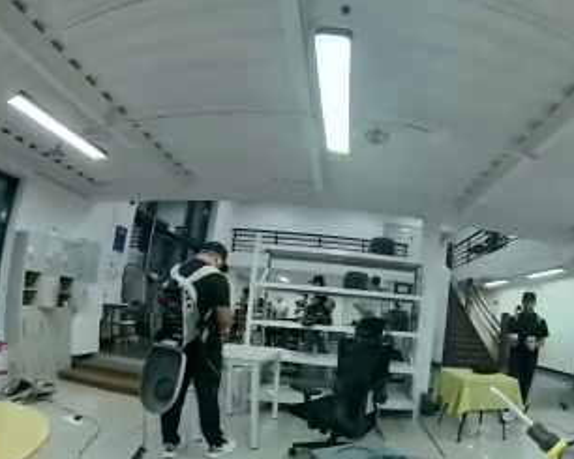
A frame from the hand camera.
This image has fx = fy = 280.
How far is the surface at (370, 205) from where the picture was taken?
12.9 ft from the camera.
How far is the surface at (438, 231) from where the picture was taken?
11.8 ft from the camera.
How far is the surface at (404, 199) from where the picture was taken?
12.5 ft from the camera.
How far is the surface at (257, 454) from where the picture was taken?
6.0 ft from the camera.
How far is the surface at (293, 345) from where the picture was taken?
13.0 ft from the camera.
